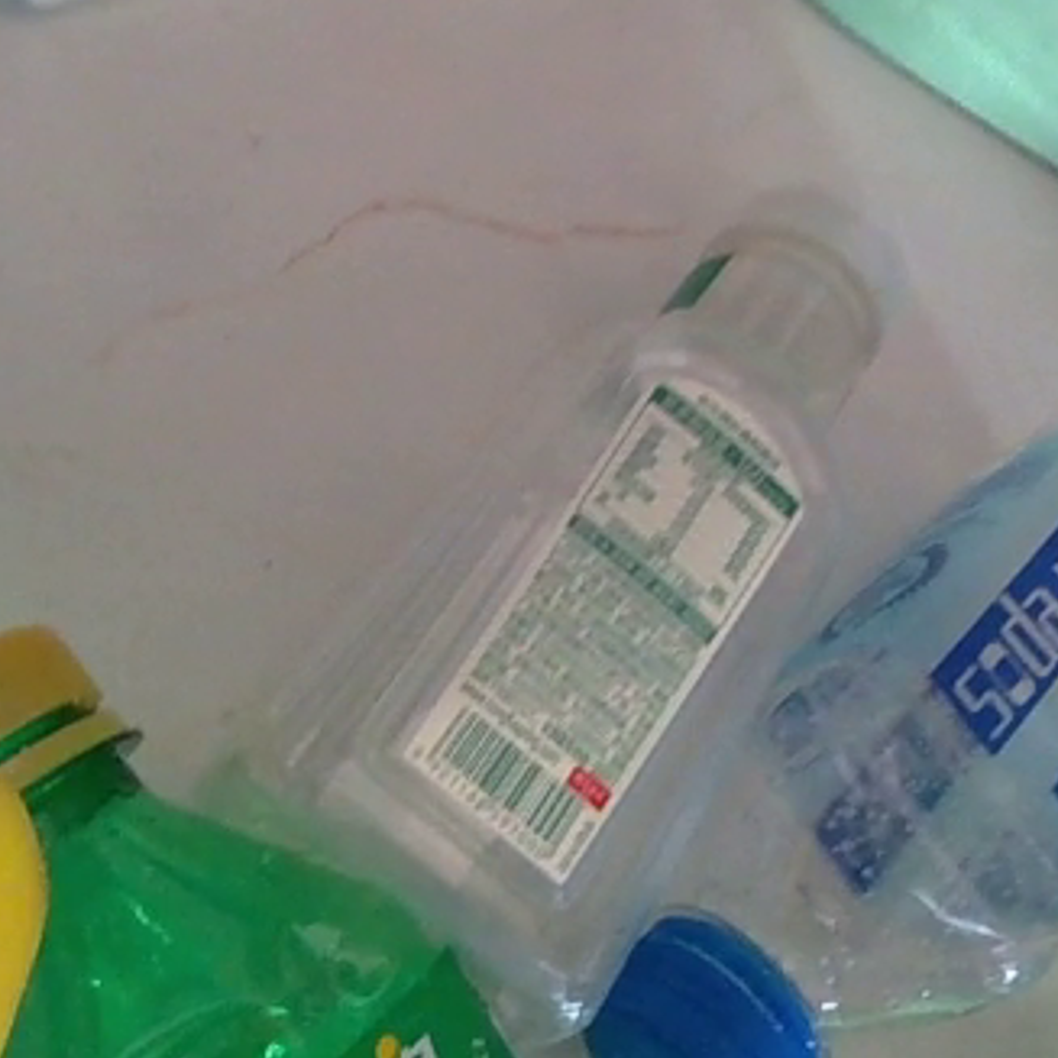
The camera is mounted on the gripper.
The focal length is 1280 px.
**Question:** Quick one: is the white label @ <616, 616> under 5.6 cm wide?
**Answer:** Yes

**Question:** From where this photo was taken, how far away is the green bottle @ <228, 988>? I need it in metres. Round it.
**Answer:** Approximately 0.14 m

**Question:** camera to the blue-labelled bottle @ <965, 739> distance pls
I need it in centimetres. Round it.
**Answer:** Approximately 20 cm

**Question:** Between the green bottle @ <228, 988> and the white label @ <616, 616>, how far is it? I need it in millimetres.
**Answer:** Approximately 64 mm

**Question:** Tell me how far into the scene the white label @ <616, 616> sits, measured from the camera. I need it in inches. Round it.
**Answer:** Approximately 7 in

